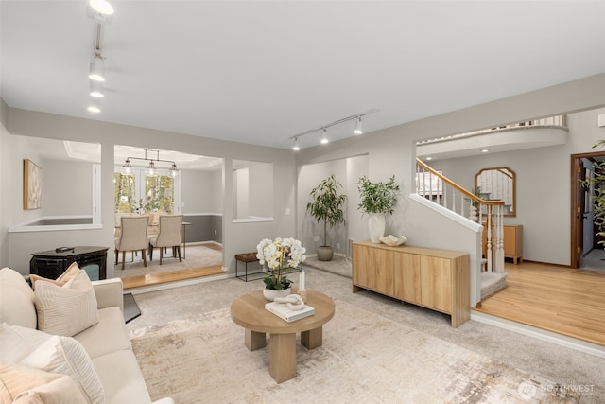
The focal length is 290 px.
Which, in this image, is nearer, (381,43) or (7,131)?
(381,43)

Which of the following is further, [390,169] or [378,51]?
[390,169]

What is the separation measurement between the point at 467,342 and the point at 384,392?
1.27 meters

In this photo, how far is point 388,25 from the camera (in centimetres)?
185

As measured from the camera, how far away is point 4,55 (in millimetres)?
2197

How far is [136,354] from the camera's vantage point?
8.42 ft

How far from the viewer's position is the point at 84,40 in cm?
201

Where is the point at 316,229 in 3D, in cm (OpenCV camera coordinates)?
(33, 65, 681)

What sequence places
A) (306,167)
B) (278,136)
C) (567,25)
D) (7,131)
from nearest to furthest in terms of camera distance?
(567,25)
(7,131)
(278,136)
(306,167)

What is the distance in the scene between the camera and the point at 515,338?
9.44 feet

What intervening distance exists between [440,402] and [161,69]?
131 inches

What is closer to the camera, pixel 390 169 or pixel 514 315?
pixel 514 315

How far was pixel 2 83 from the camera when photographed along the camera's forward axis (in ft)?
9.03

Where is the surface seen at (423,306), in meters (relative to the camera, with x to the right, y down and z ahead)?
(1.45, 1.24, 3.41)

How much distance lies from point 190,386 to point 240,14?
2.59m

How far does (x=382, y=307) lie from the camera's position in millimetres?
3705

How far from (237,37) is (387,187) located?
2899 millimetres

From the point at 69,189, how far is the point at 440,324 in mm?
8301

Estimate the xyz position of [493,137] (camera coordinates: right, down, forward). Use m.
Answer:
(3.64, -1.22, 5.45)

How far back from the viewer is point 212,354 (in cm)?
258

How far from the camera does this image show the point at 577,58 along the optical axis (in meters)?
2.27

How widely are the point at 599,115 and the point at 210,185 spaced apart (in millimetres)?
9047

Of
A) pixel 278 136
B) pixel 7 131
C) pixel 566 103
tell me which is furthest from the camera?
pixel 278 136
